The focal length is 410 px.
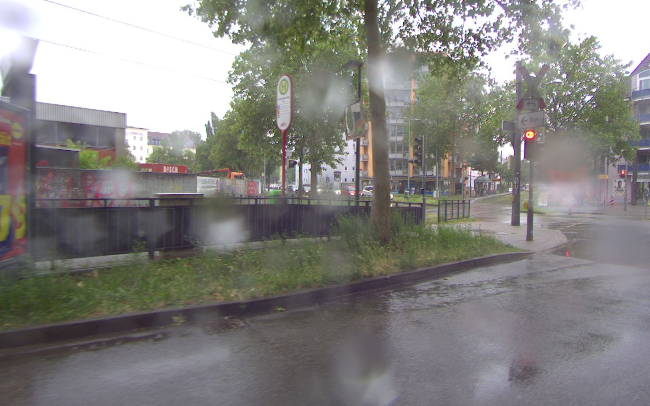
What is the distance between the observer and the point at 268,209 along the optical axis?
8.45 metres

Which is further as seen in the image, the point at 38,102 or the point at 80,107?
the point at 80,107

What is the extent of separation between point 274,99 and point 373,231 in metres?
3.49

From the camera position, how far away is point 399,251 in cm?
769

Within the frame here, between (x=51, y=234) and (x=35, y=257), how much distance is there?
344 millimetres

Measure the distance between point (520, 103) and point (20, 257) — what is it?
1254 cm

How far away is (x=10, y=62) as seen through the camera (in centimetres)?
549

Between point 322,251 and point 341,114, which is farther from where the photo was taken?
point 341,114

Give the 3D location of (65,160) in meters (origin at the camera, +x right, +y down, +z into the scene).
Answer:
(-10.48, -1.65, 16.02)

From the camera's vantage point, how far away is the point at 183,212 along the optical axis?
707cm

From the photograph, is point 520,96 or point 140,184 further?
point 140,184

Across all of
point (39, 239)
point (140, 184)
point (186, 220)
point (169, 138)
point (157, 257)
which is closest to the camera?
point (39, 239)

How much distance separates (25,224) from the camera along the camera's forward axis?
5.25 m

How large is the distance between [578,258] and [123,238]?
29.7 ft

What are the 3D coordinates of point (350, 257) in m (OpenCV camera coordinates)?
(0.37, 0.77, 6.12)

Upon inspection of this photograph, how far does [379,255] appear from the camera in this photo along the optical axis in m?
7.39

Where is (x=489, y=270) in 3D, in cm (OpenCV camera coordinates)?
(299, 118, 760)

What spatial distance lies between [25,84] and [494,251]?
8783 millimetres

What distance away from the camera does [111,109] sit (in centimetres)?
2125

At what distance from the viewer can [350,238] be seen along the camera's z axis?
25.7ft

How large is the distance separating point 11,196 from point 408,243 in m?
5.87

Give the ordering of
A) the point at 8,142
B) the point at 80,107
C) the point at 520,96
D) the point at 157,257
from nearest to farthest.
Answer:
the point at 8,142 < the point at 157,257 < the point at 520,96 < the point at 80,107

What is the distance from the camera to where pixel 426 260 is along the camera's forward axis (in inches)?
291
